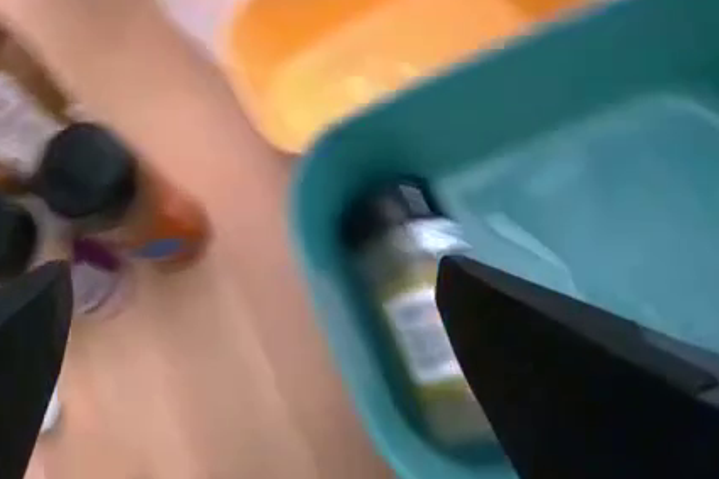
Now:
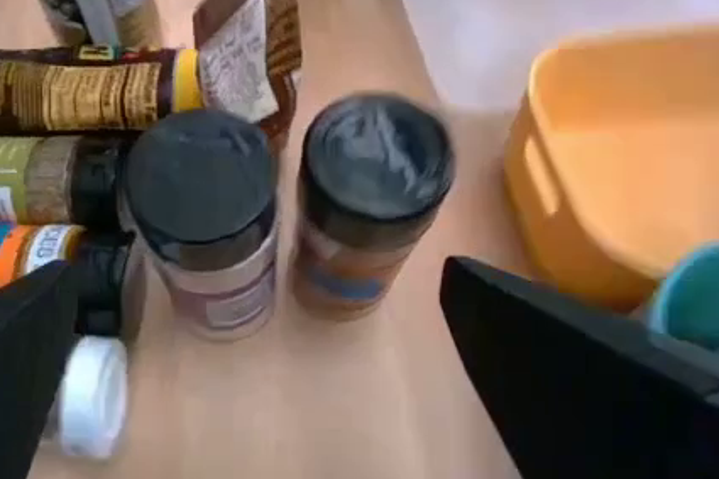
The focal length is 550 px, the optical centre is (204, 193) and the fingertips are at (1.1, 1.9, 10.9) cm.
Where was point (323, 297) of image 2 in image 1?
[152, 260]
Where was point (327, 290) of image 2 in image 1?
[145, 257]
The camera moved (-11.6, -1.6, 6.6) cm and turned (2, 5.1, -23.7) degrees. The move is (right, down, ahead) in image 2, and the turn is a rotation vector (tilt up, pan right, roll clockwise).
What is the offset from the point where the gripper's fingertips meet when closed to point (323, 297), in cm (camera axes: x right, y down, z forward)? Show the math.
In image 1: (152, 260)
Lens distortion: small
Corrected for the turn = (152, 260) rotated by (-2, -5.1, 23.7) degrees = (76, 243)
Parallax in x = 76 - 323 = -247 px
Pixels from centre = 76 - 204 = -128 px
Depth = (focal length × move right - pixels from centre × move ahead) / parallax = (550 × (-11.6) - (-128) × 6.6) / (-247) = (-6380 - (-844.8)) / (-247) = -5535.2 / (-247) = 22.4 cm
Right of the camera = (x - centre x) × depth / focal length = (323 - 204) × 22.4 / 550 = 4.8 cm
Down from the camera = (y - centre y) × depth / focal length = (297 - 193) × 22.4 / 550 = 4.2 cm
From the fingertips = (right, down, depth) - fingertips = (4.8, 4.2, 22.4) - (1.1, 1.9, 10.9) = (3.7, 2.3, 11.5) cm
Between the fingers? no
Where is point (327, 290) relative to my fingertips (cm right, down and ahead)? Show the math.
In image 1: (145, 257)
Lens distortion: small
Corrected for the turn = (145, 257) rotated by (-2, -5.1, 23.7) degrees = (71, 237)
Parallax in x = 71 - 327 = -256 px
Pixels from centre = 71 - 204 = -133 px
Depth = (focal length × move right - pixels from centre × move ahead) / parallax = (550 × (-11.6) - (-133) × 6.6) / (-256) = (-6380 - (-877.8)) / (-256) = -5502.2 / (-256) = 21.5 cm
Right of the camera = (x - centre x) × depth / focal length = (327 - 204) × 21.5 / 550 = 4.8 cm
Down from the camera = (y - centre y) × depth / focal length = (290 - 193) × 21.5 / 550 = 3.8 cm
From the fingertips = (right, down, depth) - fingertips = (4.8, 3.8, 21.5) - (1.1, 1.9, 10.9) = (3.7, 1.9, 10.6) cm
Between the fingers? no
